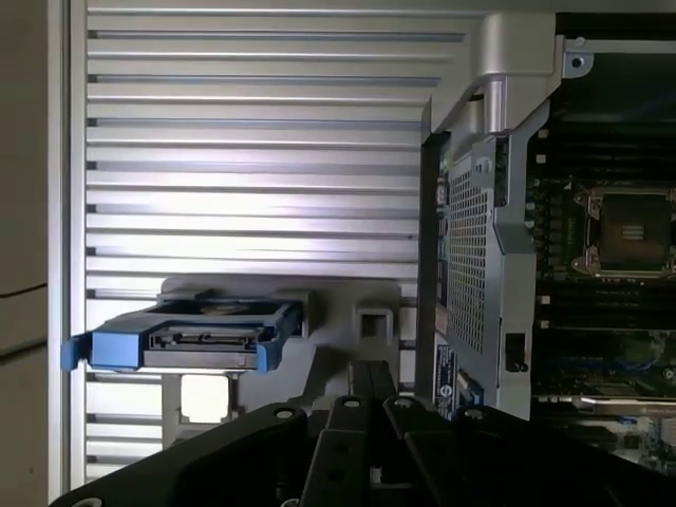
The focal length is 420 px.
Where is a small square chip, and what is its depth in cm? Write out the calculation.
Position in the image: (635, 235)
Endpoints: (634, 194), (634, 269)
Span in pixels = 269 - 194 = 75 px
Physical span ≈ 6.3 cm
Distance from the camera = focal length * physical span / span in pixels = 420 * 6.3 / 75 = 35.3 cm
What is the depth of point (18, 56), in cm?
120.6
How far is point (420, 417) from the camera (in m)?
0.11
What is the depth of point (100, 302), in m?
0.39
